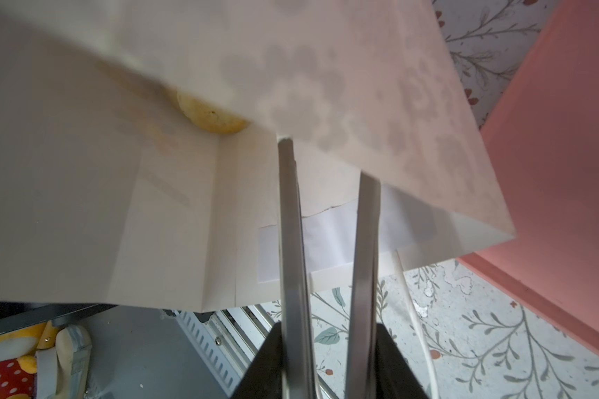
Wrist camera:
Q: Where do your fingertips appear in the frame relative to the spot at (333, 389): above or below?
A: above
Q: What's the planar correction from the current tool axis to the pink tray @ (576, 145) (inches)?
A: right by 6.0 inches, then up by 2.1 inches
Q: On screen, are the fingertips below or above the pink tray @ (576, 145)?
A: below
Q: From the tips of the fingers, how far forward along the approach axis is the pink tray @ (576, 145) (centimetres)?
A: 7.9 centimetres
